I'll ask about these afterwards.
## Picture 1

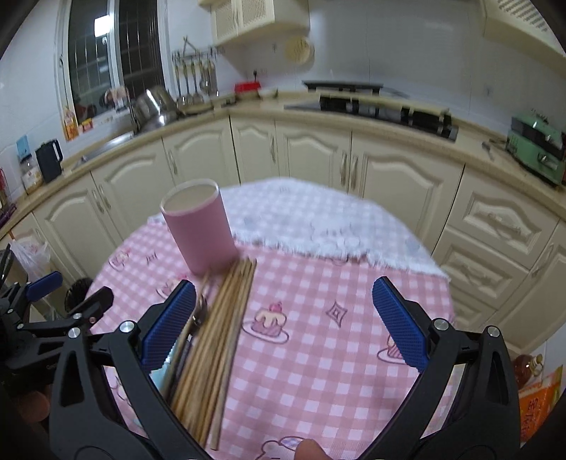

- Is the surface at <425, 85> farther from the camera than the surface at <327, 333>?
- Yes
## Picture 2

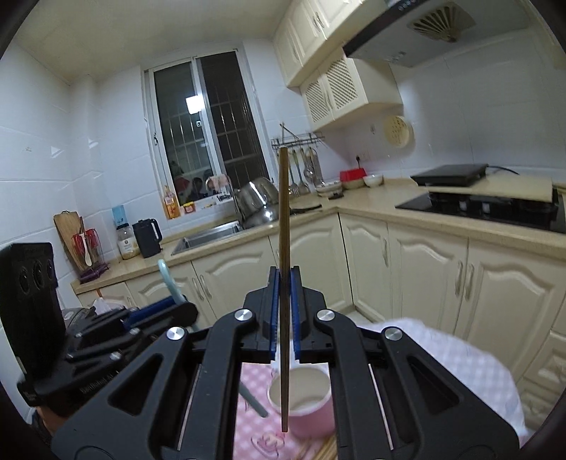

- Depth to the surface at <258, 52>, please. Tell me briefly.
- 151.5 centimeters, roughly.
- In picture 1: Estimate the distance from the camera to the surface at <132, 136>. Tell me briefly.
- About 105.2 centimeters from the camera.
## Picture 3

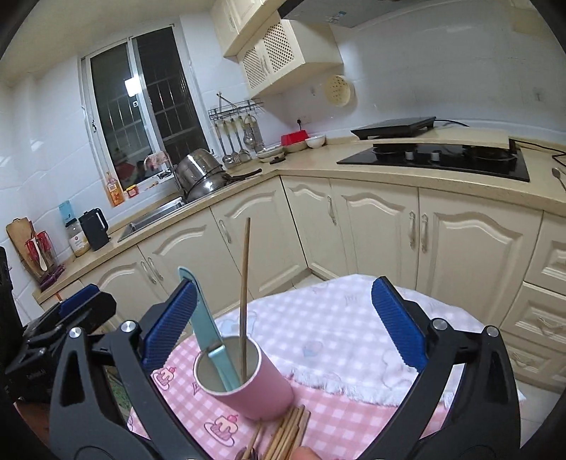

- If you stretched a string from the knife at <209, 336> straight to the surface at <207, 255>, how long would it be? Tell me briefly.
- Approximately 94.5 centimeters.
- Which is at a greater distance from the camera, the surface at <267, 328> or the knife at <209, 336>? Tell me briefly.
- I'd go with the surface at <267, 328>.
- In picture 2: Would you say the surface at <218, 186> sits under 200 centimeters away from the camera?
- Yes
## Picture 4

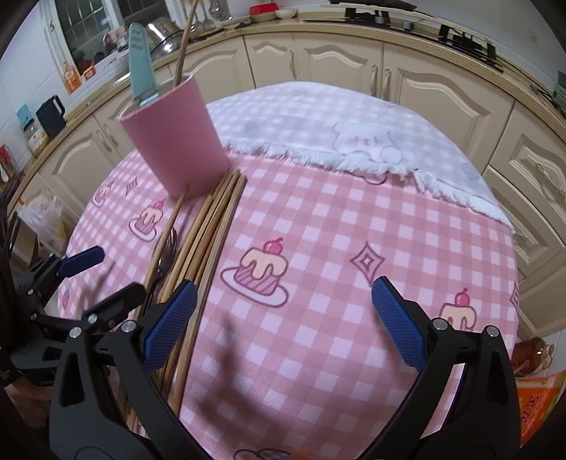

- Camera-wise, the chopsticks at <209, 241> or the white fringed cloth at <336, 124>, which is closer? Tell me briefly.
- It looks like the chopsticks is nearer.
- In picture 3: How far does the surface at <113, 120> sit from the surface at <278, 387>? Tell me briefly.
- My estimate is 186.1 centimeters.
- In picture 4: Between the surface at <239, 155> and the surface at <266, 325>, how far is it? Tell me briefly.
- approx 18.3 centimeters
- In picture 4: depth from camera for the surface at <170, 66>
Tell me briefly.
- That's 75.1 centimeters.
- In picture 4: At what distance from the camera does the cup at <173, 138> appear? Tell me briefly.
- 15.8 centimeters or so.
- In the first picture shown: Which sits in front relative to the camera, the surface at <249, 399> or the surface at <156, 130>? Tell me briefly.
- I'd say the surface at <249, 399>.
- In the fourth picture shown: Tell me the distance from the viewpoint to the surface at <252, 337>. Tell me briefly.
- 12.9 centimeters or so.
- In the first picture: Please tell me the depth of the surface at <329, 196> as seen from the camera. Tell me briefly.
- I'd say 42.9 centimeters.
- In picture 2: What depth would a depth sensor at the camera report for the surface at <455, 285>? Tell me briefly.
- I'd say 56.5 centimeters.
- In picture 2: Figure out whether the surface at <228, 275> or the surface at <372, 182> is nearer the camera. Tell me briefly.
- The surface at <228, 275>.
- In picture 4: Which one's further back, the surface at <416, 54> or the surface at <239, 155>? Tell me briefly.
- I think the surface at <416, 54>.
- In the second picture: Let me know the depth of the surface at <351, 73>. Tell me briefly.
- 103.5 centimeters, roughly.
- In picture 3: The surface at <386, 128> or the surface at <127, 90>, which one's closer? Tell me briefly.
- The nearer one is the surface at <386, 128>.
